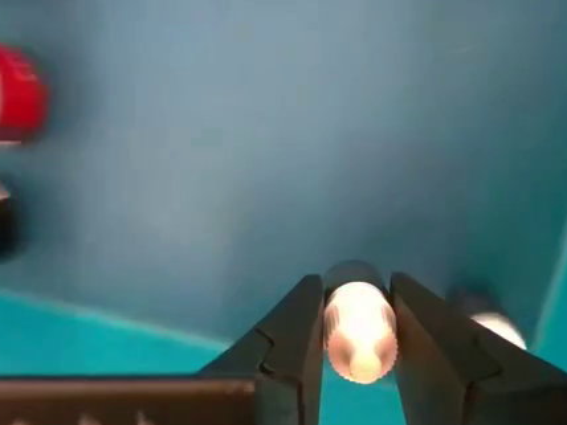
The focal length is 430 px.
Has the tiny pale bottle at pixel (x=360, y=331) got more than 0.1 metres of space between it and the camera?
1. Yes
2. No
2.
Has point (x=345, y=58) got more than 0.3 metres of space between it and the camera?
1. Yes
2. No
2.
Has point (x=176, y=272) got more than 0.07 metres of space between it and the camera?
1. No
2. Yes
2.
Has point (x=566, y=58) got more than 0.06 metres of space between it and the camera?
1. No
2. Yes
2.
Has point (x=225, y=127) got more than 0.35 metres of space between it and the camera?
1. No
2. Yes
1.
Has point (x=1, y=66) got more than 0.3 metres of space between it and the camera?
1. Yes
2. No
2.
